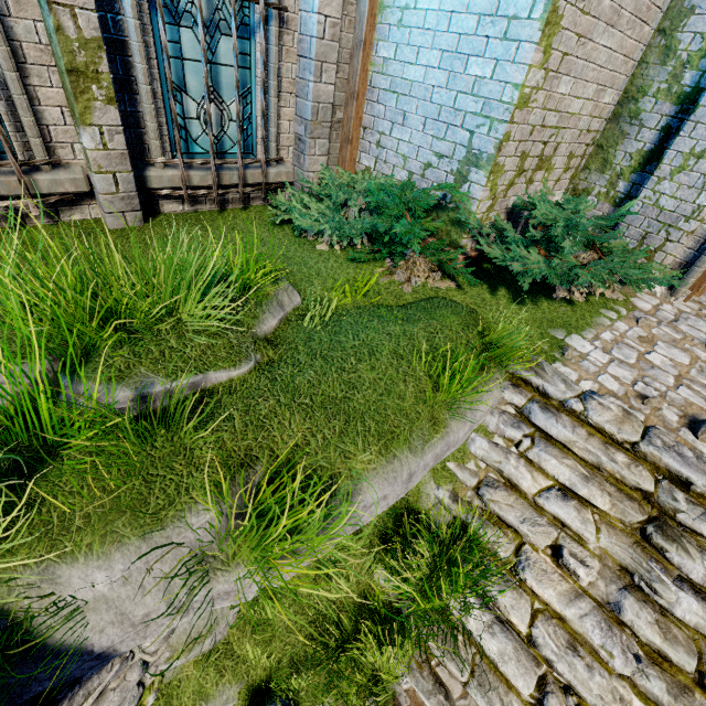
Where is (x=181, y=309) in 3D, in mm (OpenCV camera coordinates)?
(-1564, -397, 3219)

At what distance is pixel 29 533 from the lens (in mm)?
1993

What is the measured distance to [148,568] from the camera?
2.17m

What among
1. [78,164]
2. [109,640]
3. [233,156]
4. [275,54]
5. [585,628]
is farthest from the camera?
[233,156]

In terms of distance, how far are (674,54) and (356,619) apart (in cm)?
865

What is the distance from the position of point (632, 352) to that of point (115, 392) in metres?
6.01

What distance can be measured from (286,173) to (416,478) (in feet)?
17.4

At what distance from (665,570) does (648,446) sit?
1.17 m

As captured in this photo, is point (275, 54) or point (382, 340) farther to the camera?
point (275, 54)

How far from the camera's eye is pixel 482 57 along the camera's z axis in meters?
4.41

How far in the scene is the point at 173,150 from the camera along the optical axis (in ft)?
16.4

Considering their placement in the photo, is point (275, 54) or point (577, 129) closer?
point (275, 54)

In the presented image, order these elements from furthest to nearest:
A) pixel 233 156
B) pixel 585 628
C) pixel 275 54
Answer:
pixel 233 156
pixel 275 54
pixel 585 628

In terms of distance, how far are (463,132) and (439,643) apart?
6100 mm

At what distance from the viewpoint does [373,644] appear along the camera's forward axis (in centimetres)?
329

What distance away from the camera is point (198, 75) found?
4.68 metres

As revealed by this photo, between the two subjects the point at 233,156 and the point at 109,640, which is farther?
the point at 233,156

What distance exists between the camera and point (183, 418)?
2.70m

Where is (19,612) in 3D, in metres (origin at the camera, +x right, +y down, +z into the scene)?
(-1.82, 1.41, 1.92)

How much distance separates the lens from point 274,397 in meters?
3.02

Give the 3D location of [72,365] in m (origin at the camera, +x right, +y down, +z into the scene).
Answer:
(-2.02, 0.09, 2.54)

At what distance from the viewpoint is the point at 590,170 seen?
636cm

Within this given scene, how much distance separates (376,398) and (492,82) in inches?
168
